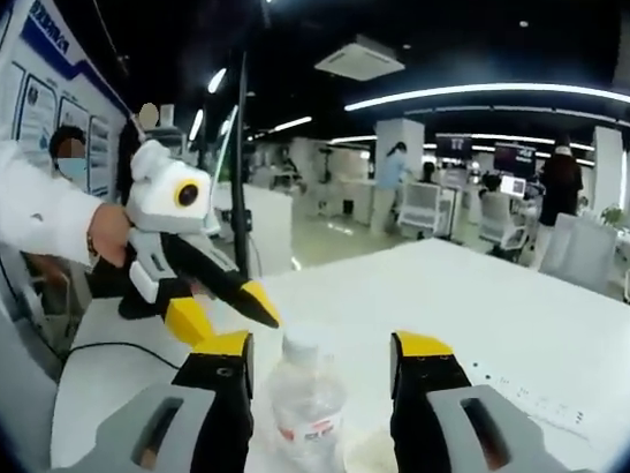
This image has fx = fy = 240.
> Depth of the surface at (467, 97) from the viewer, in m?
Approximately 3.729 m.
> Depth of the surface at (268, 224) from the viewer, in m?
Approximately 2.000 m.
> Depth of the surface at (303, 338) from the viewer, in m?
Approximately 0.136 m.
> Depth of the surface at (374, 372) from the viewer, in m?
Approximately 0.305 m.
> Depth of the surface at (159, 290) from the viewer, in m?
Approximately 0.148 m.
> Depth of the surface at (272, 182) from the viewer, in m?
Approximately 4.928 m.
